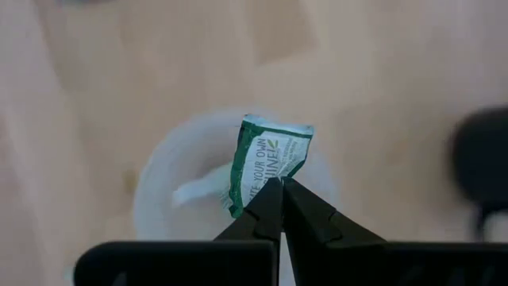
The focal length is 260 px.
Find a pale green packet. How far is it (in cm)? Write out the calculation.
Position in the image: (272, 148)
Edge pixels: (233, 161), (290, 176)
Apparent size = √((290 − 233)² + (176 − 161)²) = 59 px
Actual size ≈ 2.6 cm
Distance from the camera = focal length × actual size ÷ apparent size = 260 × 2.6 ÷ 59 = 11.5 cm
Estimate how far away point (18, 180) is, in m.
0.18
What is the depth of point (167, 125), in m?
0.19
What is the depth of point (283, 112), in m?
0.20
